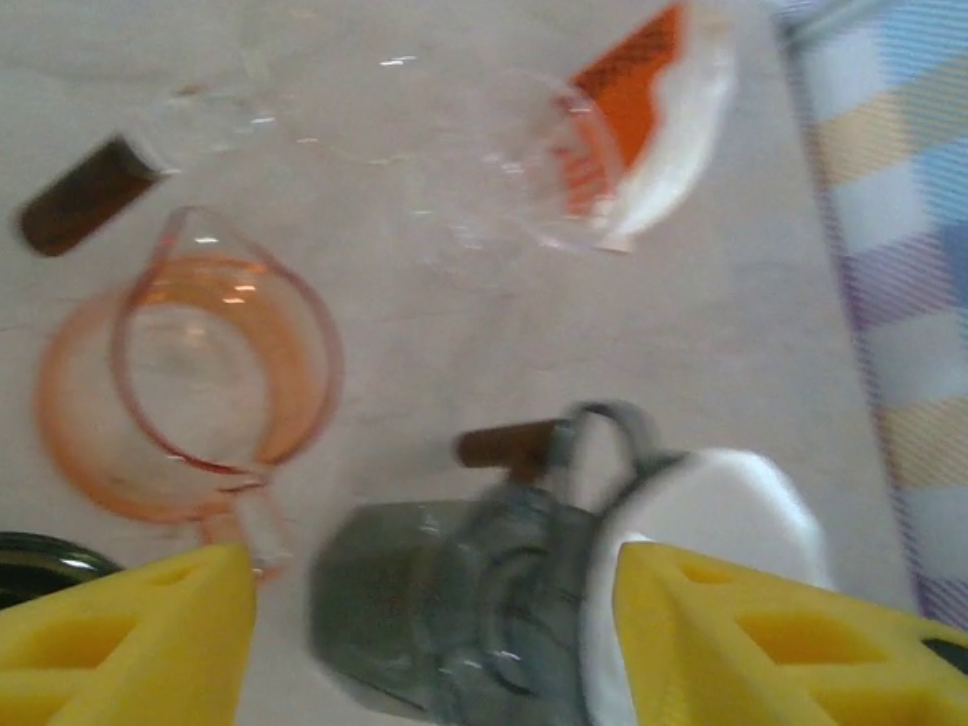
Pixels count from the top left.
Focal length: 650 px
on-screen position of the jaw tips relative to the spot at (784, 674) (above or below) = above
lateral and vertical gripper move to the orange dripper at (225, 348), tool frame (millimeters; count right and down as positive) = -93, 65
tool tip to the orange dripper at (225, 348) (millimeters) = 227
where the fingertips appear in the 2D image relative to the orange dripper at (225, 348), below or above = below
